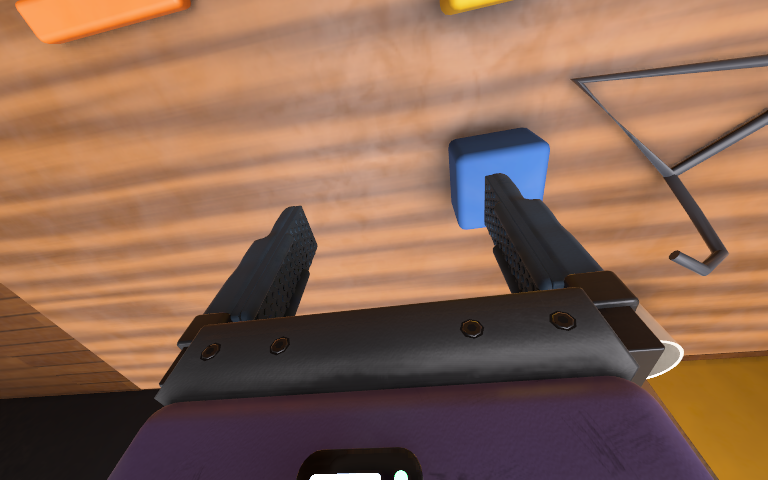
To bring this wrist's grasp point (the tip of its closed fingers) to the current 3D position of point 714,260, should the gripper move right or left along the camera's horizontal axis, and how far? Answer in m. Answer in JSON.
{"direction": "right", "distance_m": 0.279}

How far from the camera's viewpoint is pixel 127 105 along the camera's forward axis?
288 millimetres

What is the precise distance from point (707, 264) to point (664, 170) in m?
0.11

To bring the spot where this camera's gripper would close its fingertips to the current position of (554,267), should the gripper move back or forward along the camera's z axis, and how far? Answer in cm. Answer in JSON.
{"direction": "back", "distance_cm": 7.1}

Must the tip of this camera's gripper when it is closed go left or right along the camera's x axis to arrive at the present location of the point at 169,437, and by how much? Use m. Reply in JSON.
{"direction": "left", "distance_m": 0.045}

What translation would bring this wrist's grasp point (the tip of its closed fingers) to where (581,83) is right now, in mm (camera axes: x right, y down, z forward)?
(169, -124, 98)

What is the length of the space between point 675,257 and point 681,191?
0.09 meters

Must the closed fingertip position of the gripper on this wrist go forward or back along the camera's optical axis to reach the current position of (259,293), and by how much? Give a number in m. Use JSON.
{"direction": "back", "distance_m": 0.053}

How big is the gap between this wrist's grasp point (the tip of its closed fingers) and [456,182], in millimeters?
135

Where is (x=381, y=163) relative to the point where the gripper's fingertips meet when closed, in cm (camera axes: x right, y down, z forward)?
(-0.8, -7.0, 16.0)

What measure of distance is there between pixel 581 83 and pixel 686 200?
0.530ft

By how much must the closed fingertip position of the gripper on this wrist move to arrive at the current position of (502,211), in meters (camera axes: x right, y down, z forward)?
(0.041, 0.003, -0.042)

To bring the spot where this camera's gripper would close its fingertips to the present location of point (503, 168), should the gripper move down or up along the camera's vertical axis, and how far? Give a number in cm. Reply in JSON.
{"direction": "up", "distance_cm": 4.9}

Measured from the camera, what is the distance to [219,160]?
1.044 ft

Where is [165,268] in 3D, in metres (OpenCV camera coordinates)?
(-0.323, 0.042, 0.419)

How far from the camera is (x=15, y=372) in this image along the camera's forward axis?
90.53 inches

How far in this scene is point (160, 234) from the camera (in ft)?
1.25

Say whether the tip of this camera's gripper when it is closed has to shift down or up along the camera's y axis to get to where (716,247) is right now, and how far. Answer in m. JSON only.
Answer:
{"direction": "down", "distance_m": 0.021}

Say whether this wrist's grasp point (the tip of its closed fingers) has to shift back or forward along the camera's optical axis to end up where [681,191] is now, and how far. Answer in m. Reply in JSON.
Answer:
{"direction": "forward", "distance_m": 0.132}

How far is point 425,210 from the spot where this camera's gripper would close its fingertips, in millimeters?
198
